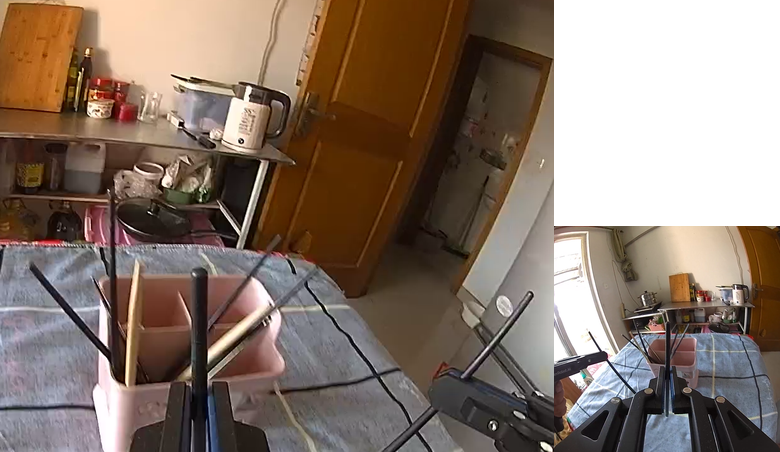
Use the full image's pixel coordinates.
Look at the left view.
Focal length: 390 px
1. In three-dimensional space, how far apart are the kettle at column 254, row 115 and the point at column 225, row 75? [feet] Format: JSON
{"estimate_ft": 1.5}
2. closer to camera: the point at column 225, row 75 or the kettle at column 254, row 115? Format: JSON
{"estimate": "kettle at column 254, row 115"}
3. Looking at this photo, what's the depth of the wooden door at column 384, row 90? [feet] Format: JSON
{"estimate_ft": 5.3}
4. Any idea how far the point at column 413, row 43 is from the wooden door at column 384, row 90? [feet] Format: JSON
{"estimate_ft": 0.9}
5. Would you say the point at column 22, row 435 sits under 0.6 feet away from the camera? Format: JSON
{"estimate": false}
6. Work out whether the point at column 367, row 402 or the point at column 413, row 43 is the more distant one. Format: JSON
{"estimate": "point at column 413, row 43"}
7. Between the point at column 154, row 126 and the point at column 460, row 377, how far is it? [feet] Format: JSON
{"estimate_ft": 4.6}
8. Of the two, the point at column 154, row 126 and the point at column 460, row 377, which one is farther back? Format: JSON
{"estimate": "point at column 154, row 126"}
